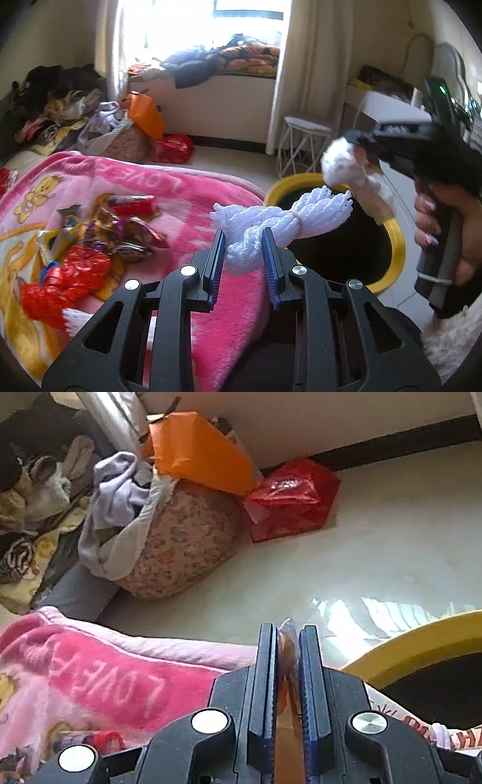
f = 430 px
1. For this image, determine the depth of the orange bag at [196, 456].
About 148 cm
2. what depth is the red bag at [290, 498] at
About 145 cm
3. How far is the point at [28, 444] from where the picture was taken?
About 168 cm
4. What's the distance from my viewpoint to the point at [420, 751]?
About 7 cm
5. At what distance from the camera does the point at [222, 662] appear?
About 40 cm
